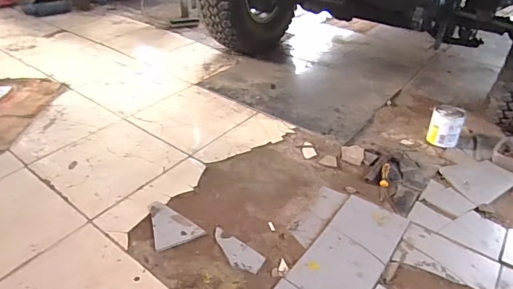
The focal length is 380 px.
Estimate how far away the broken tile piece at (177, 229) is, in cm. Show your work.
Opposite edges: (153, 232), (206, 232)
True span ≈ 15.6 cm
Apparent span = 206 - 153 = 53 px
Depth = focal length · true span / apparent span = 380 · 15.6 / 53 = 111.8 cm
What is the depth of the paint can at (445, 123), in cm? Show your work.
Opposite edges: (451, 105), (440, 147)
True span ≈ 16.9 cm
Apparent span = √((451 - 440)² + (147 - 105)²) = 43 px
Depth = focal length · true span / apparent span = 380 · 16.9 / 43 = 149.3 cm
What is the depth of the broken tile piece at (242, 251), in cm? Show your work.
Opposite edges: (214, 235), (261, 266)
True span ≈ 15.7 cm
Apparent span = √((261 - 214)² + (266 - 235)²) = 56 px
Depth = focal length · true span / apparent span = 380 · 15.7 / 56 = 106.5 cm
